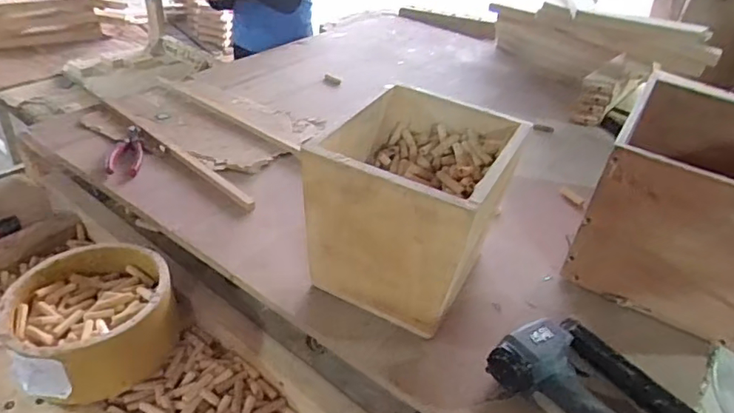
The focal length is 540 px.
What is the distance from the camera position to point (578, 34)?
1.456 metres

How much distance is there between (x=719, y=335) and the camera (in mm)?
745

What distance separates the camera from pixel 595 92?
4.552 ft

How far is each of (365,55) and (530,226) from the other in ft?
2.940

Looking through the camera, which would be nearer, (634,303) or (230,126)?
(634,303)

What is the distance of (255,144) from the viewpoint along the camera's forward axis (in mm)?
1103

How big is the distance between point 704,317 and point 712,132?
486 mm

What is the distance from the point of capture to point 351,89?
1.401m

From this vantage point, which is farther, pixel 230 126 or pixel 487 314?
pixel 230 126

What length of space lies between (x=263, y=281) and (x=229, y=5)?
1441 millimetres

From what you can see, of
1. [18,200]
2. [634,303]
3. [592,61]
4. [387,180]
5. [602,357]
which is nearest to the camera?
[387,180]

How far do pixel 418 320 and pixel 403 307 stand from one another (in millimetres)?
27

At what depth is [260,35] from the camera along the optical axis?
1990mm

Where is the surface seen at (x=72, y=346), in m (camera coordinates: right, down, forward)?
(-0.368, 0.176, 0.676)

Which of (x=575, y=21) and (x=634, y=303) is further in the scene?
(x=575, y=21)

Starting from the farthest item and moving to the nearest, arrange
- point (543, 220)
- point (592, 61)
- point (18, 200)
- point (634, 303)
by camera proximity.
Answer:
point (592, 61), point (18, 200), point (543, 220), point (634, 303)

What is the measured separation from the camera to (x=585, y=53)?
141.8 cm

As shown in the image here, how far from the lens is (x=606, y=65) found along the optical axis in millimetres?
1370

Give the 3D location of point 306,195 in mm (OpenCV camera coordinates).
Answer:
(-77, -14, 688)

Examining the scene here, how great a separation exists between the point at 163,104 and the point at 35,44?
3.020ft

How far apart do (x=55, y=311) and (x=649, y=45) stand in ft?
5.042

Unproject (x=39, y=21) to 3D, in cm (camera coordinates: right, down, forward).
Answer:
(-121.2, -68.3, 199.7)

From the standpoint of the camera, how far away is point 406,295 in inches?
27.55
